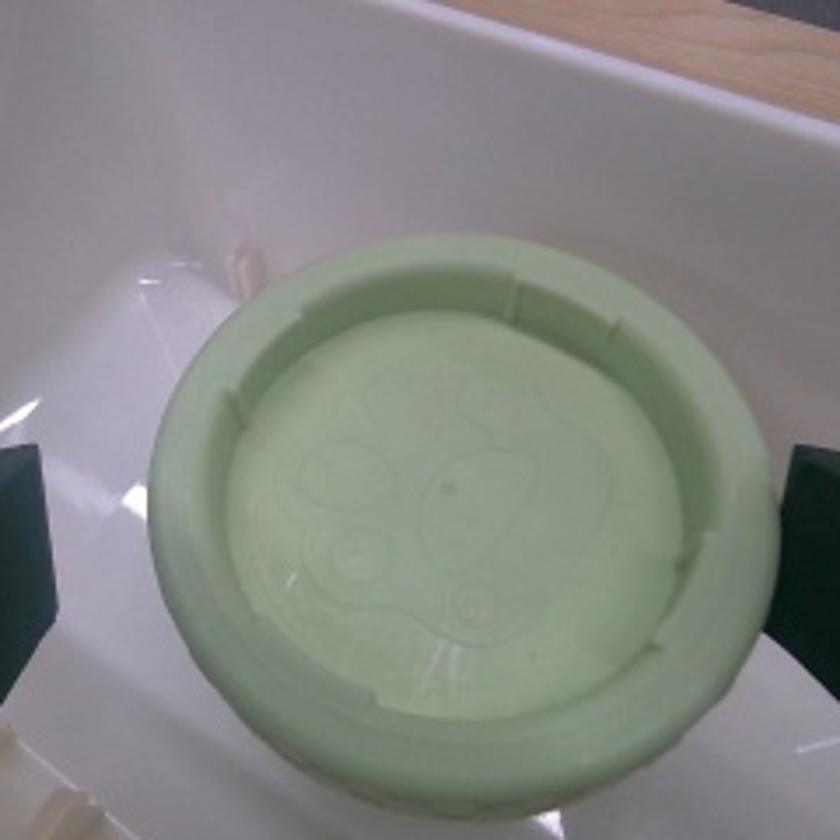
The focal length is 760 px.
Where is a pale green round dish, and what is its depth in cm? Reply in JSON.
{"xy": [467, 502], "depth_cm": 10.4}
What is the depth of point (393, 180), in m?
0.16
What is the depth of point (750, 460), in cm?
9.3
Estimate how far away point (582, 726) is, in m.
0.08
